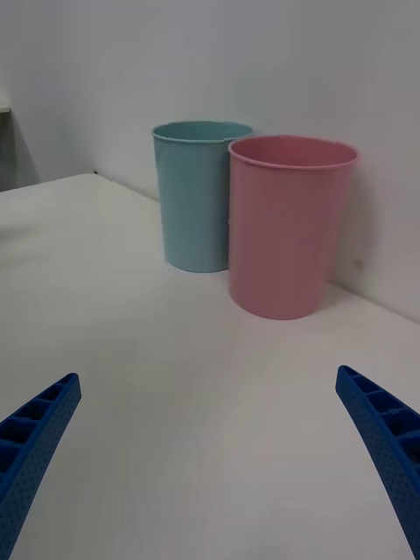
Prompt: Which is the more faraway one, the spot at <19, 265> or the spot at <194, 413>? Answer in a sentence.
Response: Comparing the spot at <194, 413> and the spot at <19, 265>, the more distant object is the spot at <19, 265>.

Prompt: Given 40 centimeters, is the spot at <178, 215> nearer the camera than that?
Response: no

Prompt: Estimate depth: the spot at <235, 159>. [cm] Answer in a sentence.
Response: Along the camera's viewing axis, the spot at <235, 159> is 41.6 centimeters out.

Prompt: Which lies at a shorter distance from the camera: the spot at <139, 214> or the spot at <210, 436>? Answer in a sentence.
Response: Between the spot at <139, 214> and the spot at <210, 436>, the one that comes first in depth is the spot at <210, 436>.

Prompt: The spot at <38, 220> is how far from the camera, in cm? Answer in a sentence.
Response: Relative to the camera, the spot at <38, 220> sits at a depth of 78.7 centimeters.

